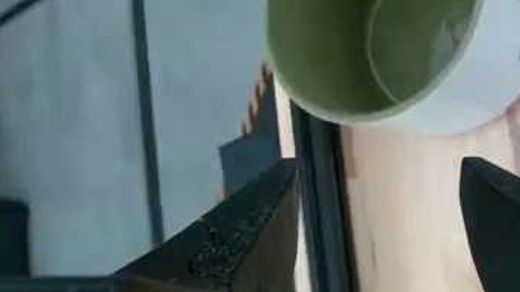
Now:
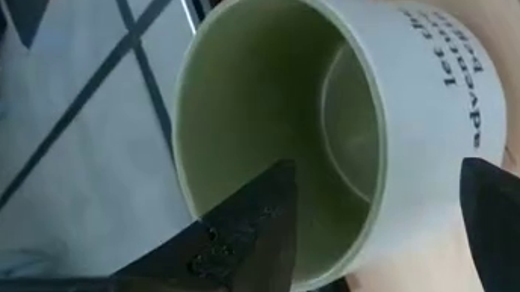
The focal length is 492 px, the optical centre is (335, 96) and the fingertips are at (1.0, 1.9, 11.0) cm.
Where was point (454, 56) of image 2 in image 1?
out of view
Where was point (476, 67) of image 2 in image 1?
out of view
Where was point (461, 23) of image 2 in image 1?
out of view
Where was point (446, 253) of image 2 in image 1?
[445, 145]
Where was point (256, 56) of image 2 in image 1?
out of view
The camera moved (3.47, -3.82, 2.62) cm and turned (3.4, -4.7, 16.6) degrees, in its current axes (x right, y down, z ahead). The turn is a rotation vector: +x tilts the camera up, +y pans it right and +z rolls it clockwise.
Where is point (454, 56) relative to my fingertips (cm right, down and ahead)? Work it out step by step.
In image 1: out of view, so can't triangulate
Estimated depth ≈ 14.3 cm
Right of the camera = (x - centre x) × depth / focal length = (454 - 335) × 14.3 / 492 = 3.5 cm
Down from the camera = (y - centre y) × depth / focal length = (56 - 96) × 14.3 / 492 = -1.2 cm
From the fingertips = (right, down, depth) - fingertips = (3.5, -1.2, 14.3) - (1.0, 1.9, 11.0) = (2.5, -3.1, 3.3) cm
If I closed now, would that point be between the fingertips? no
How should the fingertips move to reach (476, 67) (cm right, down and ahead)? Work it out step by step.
In image 1: out of view, so can't triangulate
Estimated depth ≈ 15.1 cm
Right of the camera = (x - centre x) × depth / focal length = (476 - 335) × 15.1 / 492 = 4.3 cm
Down from the camera = (y - centre y) × depth / focal length = (67 - 96) × 15.1 / 492 = -0.9 cm
From the fingertips = (right, down, depth) - fingertips = (4.3, -0.9, 15.1) - (1.0, 1.9, 11.0) = (3.3, -2.8, 4.1) cm
If I closed now, would that point be between the fingertips? no
